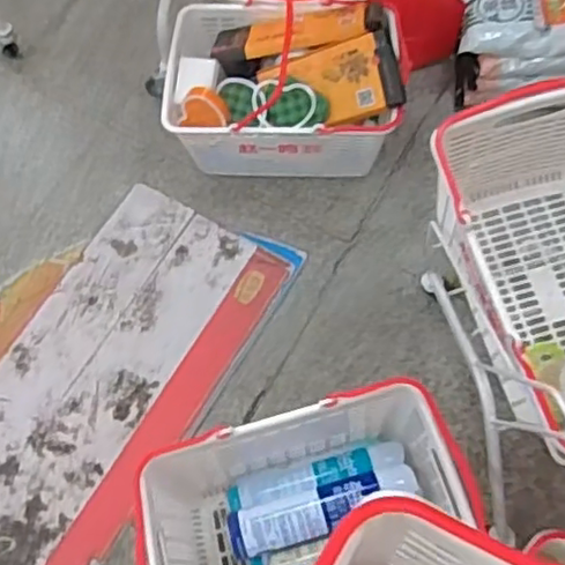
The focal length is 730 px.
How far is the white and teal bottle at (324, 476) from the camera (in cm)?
114.1
